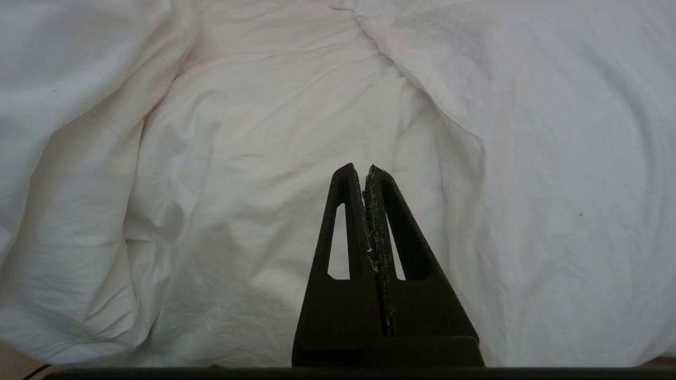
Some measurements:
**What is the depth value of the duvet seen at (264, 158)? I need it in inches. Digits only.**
12.4

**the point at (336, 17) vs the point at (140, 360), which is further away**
point at (336, 17)

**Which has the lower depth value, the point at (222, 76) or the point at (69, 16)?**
point at (69, 16)

